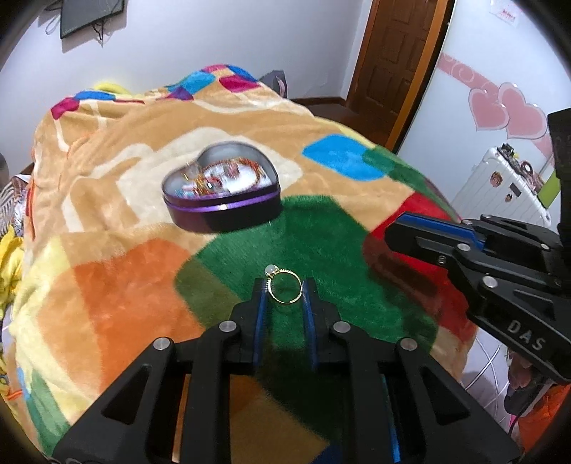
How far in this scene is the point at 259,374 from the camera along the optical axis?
103 millimetres

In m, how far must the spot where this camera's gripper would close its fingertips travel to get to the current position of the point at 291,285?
0.017

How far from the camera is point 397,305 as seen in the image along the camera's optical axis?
0.459 feet

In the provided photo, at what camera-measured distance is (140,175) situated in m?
0.203

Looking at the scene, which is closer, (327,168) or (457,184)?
(327,168)

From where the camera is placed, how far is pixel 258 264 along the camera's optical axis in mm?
156

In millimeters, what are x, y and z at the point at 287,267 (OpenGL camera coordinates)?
(1, -26, -155)

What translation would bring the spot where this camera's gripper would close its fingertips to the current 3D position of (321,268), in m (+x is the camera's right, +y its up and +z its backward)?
(0.026, 0.007, -0.025)

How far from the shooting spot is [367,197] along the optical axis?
0.647 ft

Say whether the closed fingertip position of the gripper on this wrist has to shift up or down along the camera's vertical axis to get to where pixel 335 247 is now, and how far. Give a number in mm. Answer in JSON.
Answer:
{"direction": "up", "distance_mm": 22}

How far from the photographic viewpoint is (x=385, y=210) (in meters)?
0.190

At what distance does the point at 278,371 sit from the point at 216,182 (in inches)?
5.97

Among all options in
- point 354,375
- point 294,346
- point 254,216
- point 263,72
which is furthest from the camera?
point 263,72

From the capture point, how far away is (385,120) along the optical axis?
161.4 cm

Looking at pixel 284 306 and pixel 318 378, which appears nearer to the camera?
pixel 318 378

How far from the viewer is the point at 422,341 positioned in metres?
0.122

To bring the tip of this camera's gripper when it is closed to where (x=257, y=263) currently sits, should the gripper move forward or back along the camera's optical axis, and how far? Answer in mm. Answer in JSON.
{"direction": "forward", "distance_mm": 25}

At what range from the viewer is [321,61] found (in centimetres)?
147.0

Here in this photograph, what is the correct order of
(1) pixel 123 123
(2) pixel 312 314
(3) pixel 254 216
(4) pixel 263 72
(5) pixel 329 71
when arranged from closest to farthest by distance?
(2) pixel 312 314 → (3) pixel 254 216 → (1) pixel 123 123 → (4) pixel 263 72 → (5) pixel 329 71

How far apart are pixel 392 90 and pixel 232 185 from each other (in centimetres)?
192.1

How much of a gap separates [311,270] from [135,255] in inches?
5.42

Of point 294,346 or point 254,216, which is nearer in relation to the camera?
point 294,346

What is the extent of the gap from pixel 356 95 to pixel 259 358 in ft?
7.418

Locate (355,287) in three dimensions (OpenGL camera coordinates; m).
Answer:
(0.050, -0.041, -0.148)

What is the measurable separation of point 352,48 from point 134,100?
198.0cm

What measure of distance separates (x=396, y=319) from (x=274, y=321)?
0.086m

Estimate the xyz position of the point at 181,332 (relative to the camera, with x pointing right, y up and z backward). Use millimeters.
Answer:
(-59, -57, -104)
